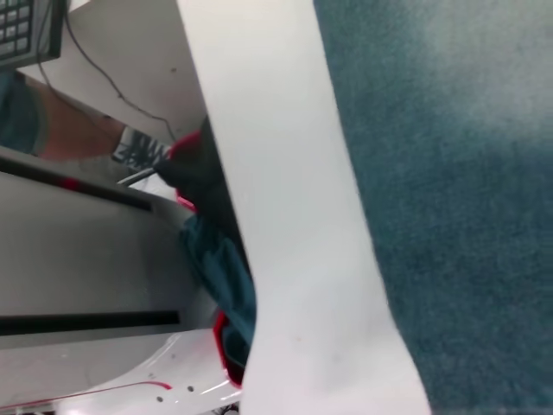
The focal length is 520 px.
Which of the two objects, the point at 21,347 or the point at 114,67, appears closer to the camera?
the point at 21,347

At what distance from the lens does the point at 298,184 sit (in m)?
0.239

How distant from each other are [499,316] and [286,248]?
0.091m

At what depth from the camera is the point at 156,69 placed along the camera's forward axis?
29.65 inches

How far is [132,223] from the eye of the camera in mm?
624

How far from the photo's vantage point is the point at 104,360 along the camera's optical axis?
1.898 feet

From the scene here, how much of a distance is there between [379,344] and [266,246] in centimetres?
6.6

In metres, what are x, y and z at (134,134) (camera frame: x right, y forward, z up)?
(-0.303, 1.078, 0.153)

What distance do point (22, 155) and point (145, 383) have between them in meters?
0.384

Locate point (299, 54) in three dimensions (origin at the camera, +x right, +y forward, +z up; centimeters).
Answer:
(0.8, 24.9, 7.3)

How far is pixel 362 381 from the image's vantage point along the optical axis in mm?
214

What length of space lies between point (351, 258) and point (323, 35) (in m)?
0.105

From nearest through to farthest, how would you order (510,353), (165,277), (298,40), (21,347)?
(510,353), (298,40), (21,347), (165,277)

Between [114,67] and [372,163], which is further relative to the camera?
[114,67]

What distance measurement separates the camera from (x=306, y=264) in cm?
23.1

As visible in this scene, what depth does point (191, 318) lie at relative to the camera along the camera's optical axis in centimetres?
63.5

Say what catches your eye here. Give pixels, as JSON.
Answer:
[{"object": "thin cable", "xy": [109, 79]}]

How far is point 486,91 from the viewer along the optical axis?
0.710ft
